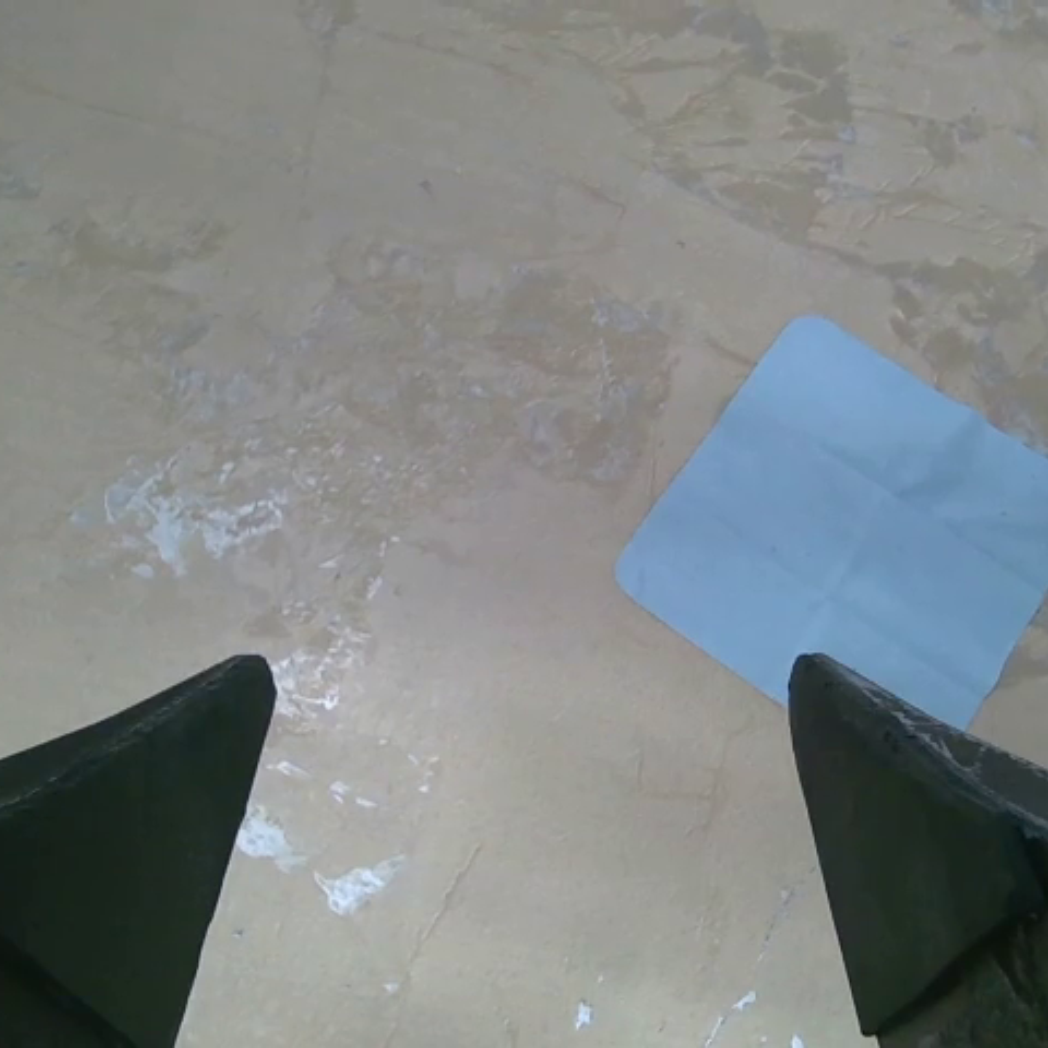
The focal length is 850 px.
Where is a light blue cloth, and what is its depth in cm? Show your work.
Position in the image: (852, 518)
Endpoints: (701, 444), (1013, 645)
Apparent size = √((1013 - 701)² + (645 - 444)²) = 371 px
Physical size ≈ 13.6 cm
Distance = focal length × physical size / apparent size = 850 × 13.6 / 371 = 31.2 cm
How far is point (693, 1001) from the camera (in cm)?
28.1
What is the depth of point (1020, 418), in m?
0.328
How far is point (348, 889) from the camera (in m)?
0.288
